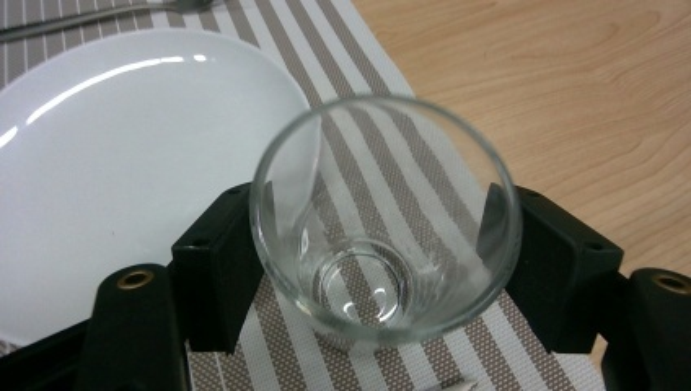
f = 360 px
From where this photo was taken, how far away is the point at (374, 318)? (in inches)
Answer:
about 6.7 inches
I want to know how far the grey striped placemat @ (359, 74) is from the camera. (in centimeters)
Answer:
about 24.9 centimeters
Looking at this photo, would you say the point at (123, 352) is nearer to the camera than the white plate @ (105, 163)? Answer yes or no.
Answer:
yes
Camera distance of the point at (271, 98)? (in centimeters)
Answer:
about 22.2 centimeters
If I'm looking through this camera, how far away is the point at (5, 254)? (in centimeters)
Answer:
about 17.9 centimeters
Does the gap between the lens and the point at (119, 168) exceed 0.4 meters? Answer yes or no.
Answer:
no
